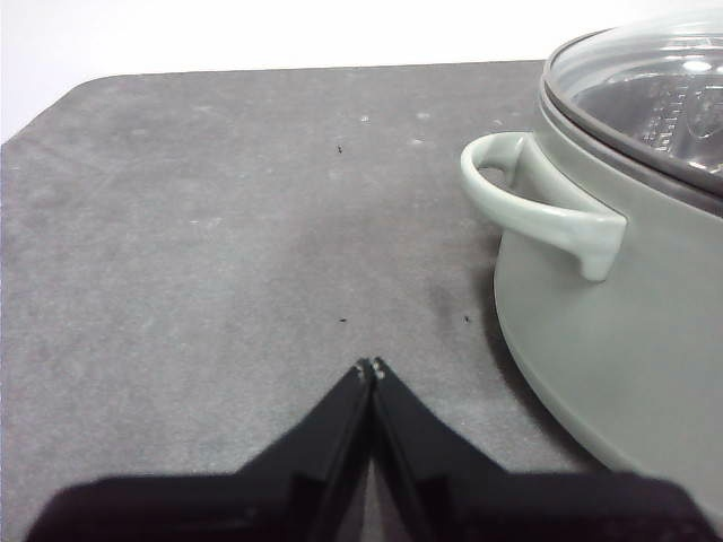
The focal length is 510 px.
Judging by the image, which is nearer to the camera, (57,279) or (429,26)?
(57,279)

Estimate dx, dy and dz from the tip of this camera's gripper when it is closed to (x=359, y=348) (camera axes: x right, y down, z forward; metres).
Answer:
(-0.006, 0.016, 0.151)

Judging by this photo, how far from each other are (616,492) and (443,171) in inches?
16.45

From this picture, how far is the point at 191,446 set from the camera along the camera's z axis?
236 millimetres

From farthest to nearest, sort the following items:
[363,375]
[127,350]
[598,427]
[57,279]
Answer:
[57,279] > [127,350] > [598,427] > [363,375]

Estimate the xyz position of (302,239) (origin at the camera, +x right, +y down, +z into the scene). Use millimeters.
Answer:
(-49, -23, 371)

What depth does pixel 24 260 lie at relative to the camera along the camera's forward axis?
355mm

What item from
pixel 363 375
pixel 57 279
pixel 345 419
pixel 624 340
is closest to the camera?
pixel 345 419

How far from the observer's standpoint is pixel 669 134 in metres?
0.284

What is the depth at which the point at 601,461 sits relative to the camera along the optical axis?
20.5 cm

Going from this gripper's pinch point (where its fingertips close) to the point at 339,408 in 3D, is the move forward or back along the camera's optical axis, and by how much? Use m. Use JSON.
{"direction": "back", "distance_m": 0.032}

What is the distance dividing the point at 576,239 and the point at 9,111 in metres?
0.822

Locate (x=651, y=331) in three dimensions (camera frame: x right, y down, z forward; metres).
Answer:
(0.092, 0.020, 0.168)

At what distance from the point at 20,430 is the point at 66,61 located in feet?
2.051

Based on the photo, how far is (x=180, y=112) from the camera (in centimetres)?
58.5

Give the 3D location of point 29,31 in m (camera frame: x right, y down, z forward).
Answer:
(-0.444, -0.315, 0.668)

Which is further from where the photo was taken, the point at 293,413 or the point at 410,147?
the point at 410,147

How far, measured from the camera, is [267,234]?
0.377 m

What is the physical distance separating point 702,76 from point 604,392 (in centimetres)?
19.0

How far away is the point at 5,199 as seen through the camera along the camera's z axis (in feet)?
1.399

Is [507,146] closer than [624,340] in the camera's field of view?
No

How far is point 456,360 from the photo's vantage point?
0.904ft

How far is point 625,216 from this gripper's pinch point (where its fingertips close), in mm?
98

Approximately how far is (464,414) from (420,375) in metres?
0.031

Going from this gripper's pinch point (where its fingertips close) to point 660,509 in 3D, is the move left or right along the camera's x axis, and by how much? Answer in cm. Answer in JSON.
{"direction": "right", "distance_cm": 3.0}

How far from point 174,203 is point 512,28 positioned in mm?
534

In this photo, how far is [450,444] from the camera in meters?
0.087
